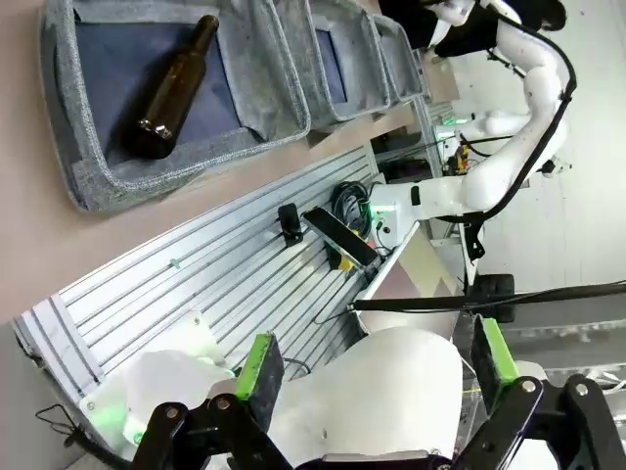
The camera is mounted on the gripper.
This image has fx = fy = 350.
Camera-to-spot at pixel 551,319 range (m)? -> 2.760
How much farther away does the spot at pixel 583,192 sit than the spot at pixel 93,199 (m)? -> 2.346
At what distance from the camera does the spot at pixel 310,357 appear (m)? -> 0.749
Find the depth of the spot at pixel 172,455. Measure in m. -> 0.076
How long would a straight line from the spot at pixel 478,70 to the spot at pixel 583,192 be (m)? -> 1.500
